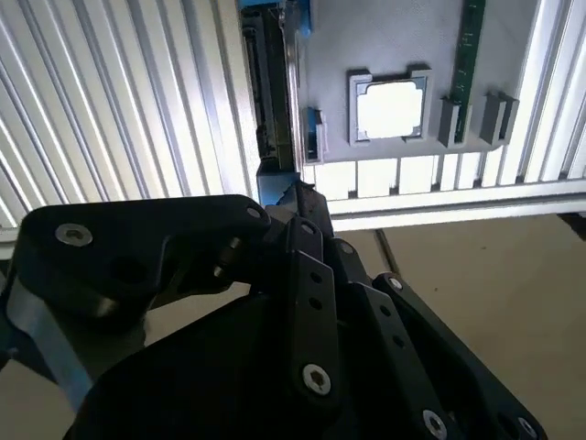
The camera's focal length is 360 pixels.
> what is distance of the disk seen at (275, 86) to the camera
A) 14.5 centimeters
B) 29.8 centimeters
A
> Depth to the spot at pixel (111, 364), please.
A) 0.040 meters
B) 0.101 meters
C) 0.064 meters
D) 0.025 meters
C
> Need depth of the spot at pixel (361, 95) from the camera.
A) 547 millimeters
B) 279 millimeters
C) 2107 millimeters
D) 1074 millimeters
B
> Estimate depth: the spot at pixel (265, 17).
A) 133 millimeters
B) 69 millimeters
A
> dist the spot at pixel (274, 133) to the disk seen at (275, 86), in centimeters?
1.9 centimeters
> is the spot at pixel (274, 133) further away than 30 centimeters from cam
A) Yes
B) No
B
